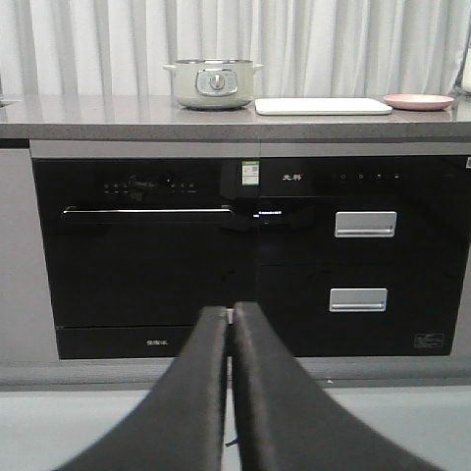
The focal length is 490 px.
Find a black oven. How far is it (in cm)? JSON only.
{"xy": [347, 247], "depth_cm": 136.1}
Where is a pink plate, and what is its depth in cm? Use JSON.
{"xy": [428, 105], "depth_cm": 137.6}
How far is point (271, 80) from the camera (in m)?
1.824
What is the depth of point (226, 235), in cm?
133.6
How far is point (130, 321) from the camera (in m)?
1.424
